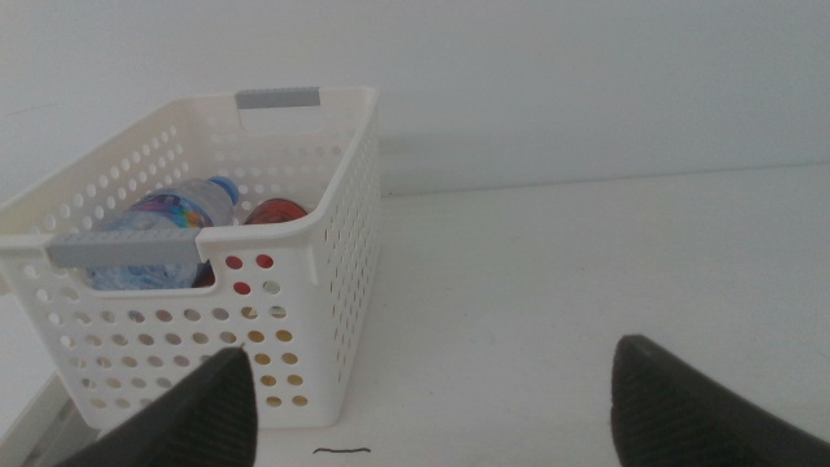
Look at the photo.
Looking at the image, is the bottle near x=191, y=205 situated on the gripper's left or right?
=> Left.
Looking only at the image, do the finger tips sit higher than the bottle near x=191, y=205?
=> No.
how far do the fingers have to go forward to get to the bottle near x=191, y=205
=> Roughly 27.6 centimetres.
